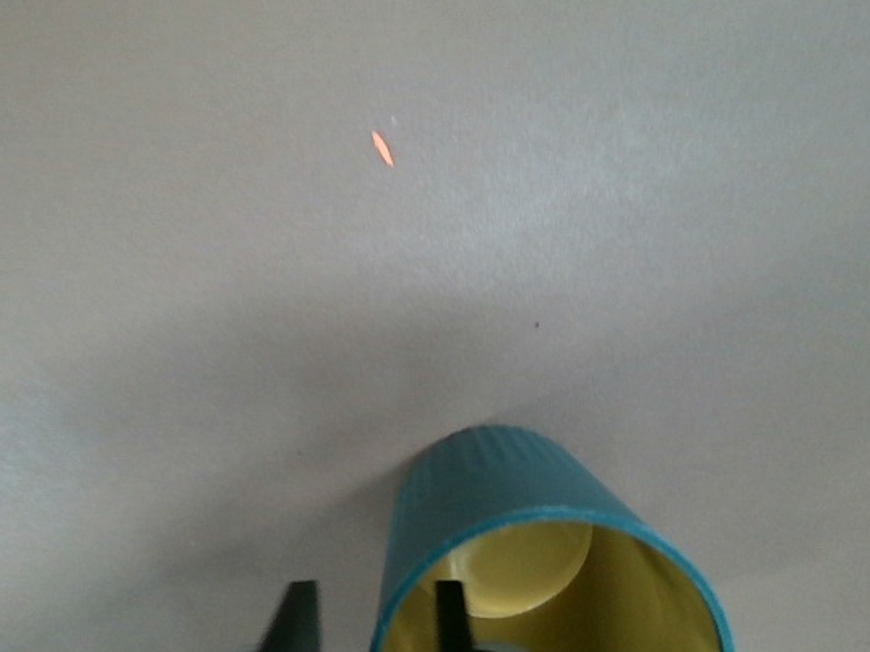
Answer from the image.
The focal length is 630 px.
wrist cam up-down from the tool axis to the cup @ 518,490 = Up 0.036 meters
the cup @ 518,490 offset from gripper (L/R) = Right 0.035 meters
